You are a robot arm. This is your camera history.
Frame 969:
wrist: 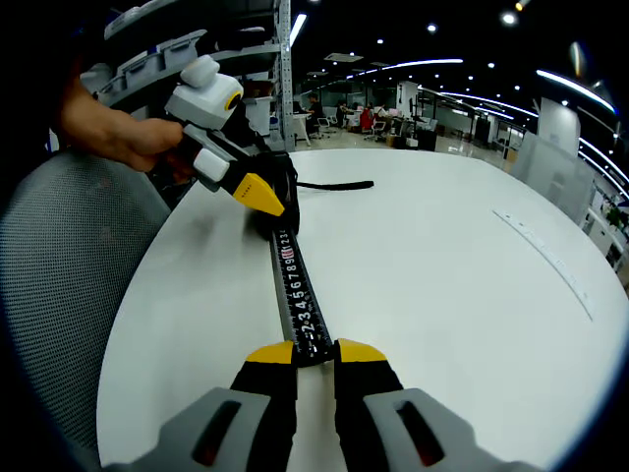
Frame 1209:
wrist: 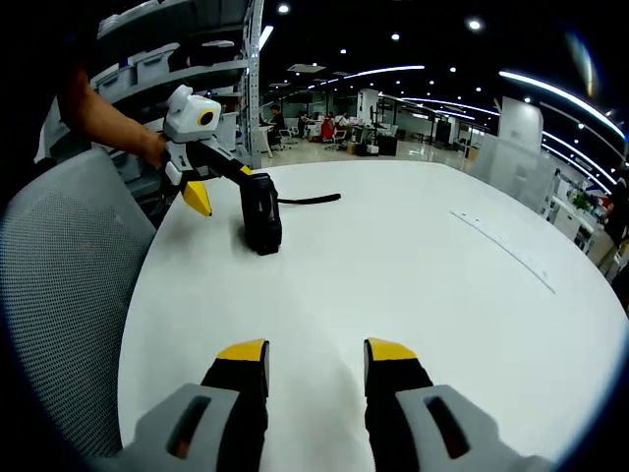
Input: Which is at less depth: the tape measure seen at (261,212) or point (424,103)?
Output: The tape measure seen at (261,212)
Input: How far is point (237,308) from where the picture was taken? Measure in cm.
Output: ~18.3cm
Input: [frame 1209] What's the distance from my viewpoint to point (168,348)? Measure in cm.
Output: ~13.4cm
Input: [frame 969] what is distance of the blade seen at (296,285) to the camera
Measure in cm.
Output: ~16.1cm
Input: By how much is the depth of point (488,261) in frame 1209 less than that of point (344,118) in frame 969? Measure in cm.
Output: 473.4cm
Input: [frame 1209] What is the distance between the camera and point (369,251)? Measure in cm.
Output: ~26.5cm
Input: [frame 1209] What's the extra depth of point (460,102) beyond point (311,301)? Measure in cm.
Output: ~402.0cm
